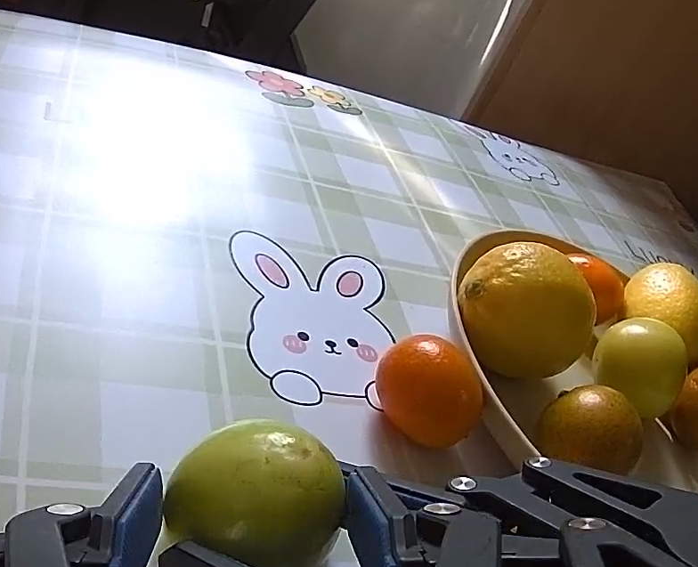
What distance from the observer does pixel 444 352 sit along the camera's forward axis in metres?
0.22

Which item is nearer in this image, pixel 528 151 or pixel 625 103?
pixel 528 151

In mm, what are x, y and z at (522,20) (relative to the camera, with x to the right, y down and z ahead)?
(185, -270, 635)

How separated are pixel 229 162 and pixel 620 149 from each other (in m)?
0.52

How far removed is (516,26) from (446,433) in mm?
550

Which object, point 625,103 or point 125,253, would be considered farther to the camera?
point 625,103

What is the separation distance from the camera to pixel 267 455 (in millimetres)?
139

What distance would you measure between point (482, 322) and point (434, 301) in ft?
0.19

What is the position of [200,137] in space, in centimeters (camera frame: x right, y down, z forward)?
(-7.4, -7.5, 32.8)

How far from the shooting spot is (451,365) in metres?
0.22

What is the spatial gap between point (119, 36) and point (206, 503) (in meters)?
0.35

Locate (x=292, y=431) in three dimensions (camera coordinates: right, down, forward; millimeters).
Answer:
(-13, 33, 148)

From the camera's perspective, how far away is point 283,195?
0.32 metres

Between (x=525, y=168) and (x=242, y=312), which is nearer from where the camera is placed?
(x=242, y=312)

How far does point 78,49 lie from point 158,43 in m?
0.06

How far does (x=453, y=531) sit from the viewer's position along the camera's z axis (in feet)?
0.32

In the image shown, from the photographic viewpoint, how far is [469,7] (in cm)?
128.9

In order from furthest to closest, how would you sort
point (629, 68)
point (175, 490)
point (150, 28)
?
point (150, 28) → point (629, 68) → point (175, 490)

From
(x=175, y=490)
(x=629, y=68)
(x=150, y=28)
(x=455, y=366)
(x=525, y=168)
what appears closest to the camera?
(x=175, y=490)

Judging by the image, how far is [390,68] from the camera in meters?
1.39

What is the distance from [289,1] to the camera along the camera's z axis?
3.137ft

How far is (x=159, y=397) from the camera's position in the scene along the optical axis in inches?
7.81

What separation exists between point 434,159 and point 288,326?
22.0 centimetres
